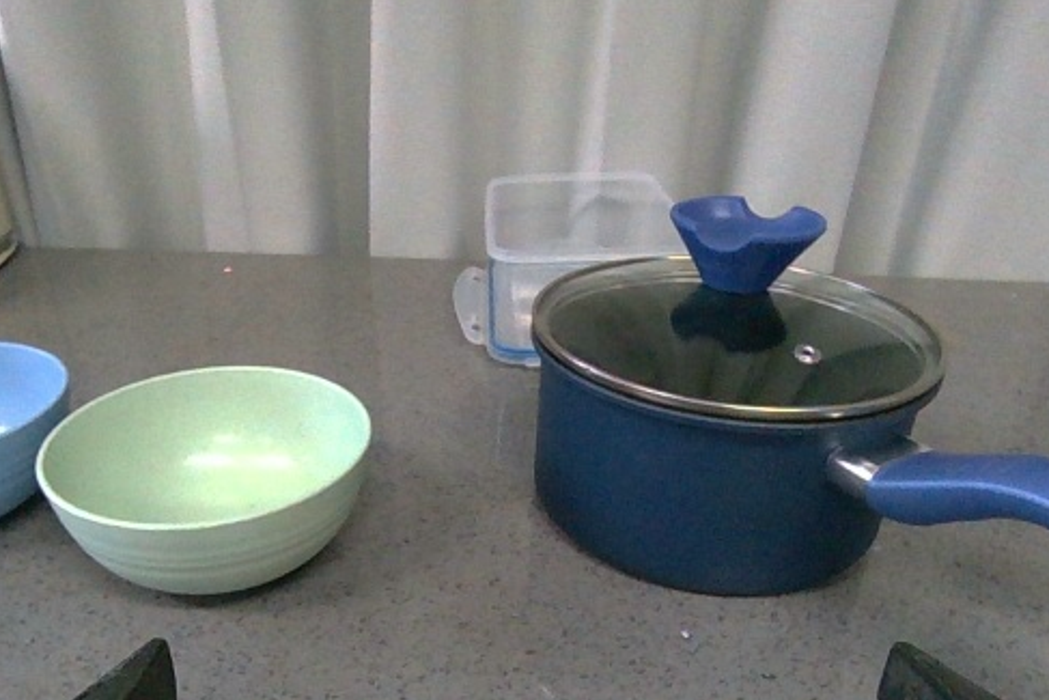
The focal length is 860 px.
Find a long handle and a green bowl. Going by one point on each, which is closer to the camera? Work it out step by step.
Long handle: pixel (925, 487), depth ≈ 27.8 cm
Green bowl: pixel (207, 481), depth ≈ 40.6 cm
Comparison: 27.8 < 40.6
Closer to the camera: long handle
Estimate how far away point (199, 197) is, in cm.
74.3
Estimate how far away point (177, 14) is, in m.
0.665
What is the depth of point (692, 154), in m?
0.680
